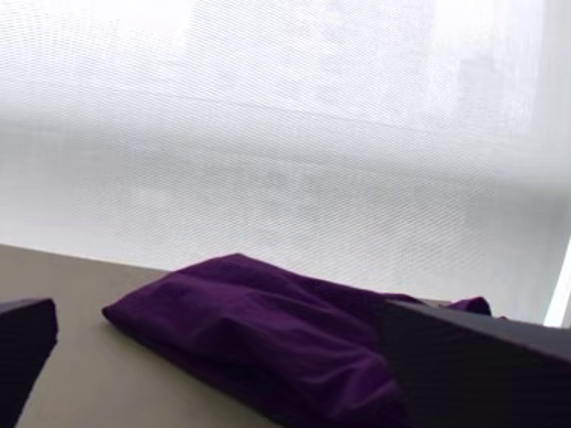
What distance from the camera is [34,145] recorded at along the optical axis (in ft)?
1.97

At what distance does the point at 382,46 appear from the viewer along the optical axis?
61.9cm

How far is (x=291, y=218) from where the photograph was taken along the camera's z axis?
660 millimetres

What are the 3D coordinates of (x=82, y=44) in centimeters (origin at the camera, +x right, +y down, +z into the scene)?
(-24.3, -20.5, 57.7)

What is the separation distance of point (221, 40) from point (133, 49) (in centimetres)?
10.7

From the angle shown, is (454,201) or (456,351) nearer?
(456,351)

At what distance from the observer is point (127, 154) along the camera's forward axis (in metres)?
0.62

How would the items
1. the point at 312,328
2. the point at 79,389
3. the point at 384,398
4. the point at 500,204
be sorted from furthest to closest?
the point at 500,204
the point at 312,328
the point at 79,389
the point at 384,398

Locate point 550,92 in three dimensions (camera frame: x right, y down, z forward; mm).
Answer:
(379, -164, 659)

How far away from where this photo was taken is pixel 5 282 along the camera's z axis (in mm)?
447

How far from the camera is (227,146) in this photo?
62.9cm

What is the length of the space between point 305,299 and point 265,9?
0.36m

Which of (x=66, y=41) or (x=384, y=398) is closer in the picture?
(x=384, y=398)

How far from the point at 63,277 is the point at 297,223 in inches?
11.77

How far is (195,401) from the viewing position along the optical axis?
1.108 feet

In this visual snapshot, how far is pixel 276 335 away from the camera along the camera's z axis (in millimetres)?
336

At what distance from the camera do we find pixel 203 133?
621 mm

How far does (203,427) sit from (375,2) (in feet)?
1.70

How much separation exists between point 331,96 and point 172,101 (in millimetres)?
193

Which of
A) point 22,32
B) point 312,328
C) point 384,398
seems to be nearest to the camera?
point 384,398

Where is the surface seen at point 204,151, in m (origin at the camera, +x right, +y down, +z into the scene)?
(-0.097, -0.076, 0.627)

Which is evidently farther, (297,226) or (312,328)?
(297,226)

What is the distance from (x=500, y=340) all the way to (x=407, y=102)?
604 mm
